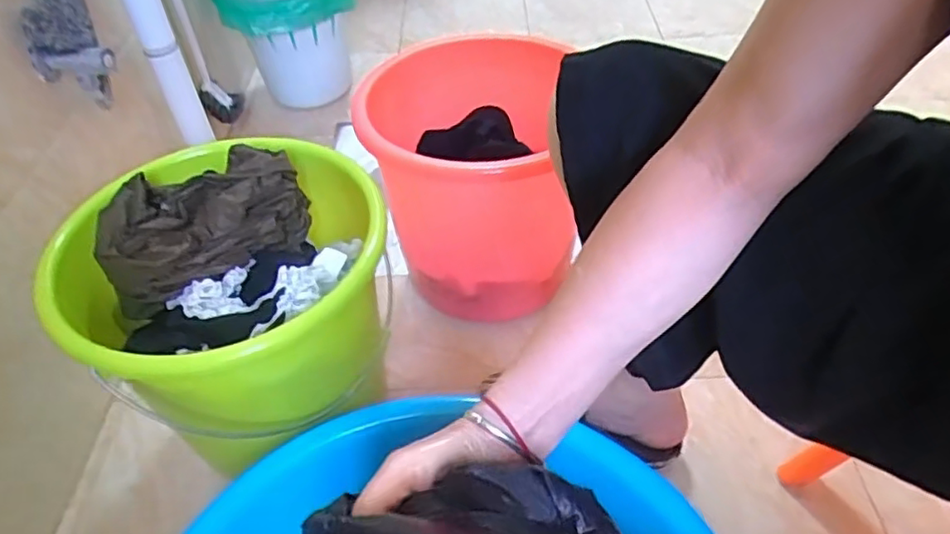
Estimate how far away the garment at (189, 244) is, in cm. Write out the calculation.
Opposite edges: (100, 267), (296, 172)
Actual size ~ 22.2 cm
Size in the image = sqrt((296 - 100)**2 + (267 - 172)**2) = 218 px
Focal length ~ 640 px
Depth = focal length * actual size / size in the image = 640 * 22.2 / 218 = 65.2 cm
